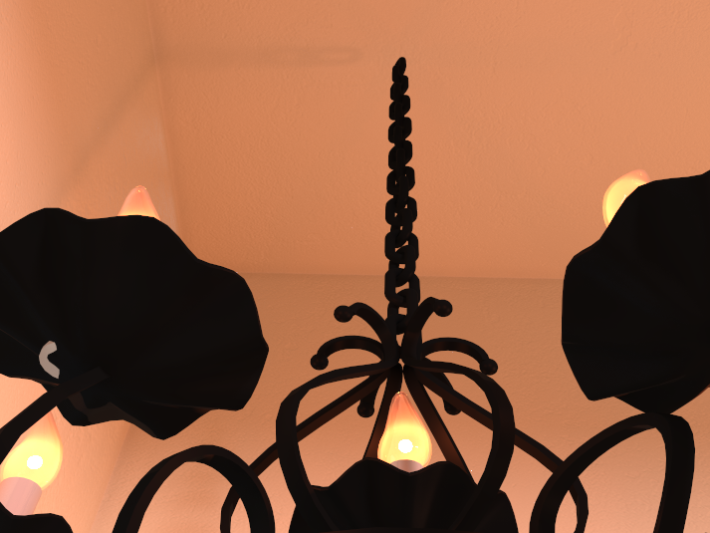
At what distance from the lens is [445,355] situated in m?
1.34

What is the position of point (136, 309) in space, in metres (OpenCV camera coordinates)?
(-0.09, 0.02, 0.38)

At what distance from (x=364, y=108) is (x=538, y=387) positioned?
493 millimetres

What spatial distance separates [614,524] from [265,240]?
739 millimetres

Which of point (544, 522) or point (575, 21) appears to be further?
point (575, 21)

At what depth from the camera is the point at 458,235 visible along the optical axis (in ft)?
4.86

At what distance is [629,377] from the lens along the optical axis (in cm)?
38

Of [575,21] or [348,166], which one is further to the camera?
[348,166]

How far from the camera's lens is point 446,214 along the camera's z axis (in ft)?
4.78

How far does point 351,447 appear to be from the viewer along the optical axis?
3.84 feet

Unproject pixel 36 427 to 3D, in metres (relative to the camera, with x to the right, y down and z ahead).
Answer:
(-0.22, 0.11, 0.60)

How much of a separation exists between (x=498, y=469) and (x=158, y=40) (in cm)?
101

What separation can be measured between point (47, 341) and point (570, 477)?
245mm

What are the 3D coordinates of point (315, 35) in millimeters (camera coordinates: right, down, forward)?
(-57, -332, 1290)

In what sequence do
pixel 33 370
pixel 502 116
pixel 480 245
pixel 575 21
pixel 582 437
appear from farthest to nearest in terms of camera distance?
pixel 480 245 → pixel 502 116 → pixel 575 21 → pixel 582 437 → pixel 33 370

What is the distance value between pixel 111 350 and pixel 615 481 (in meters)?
0.89

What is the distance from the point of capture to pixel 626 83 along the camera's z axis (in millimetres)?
1310

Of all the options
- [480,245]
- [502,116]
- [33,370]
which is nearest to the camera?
[33,370]

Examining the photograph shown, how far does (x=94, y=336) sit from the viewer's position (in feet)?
1.24

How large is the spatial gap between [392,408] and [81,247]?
29cm

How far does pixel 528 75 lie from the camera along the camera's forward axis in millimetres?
1309

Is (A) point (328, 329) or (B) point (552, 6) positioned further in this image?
(A) point (328, 329)

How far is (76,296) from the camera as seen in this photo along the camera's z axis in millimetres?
379
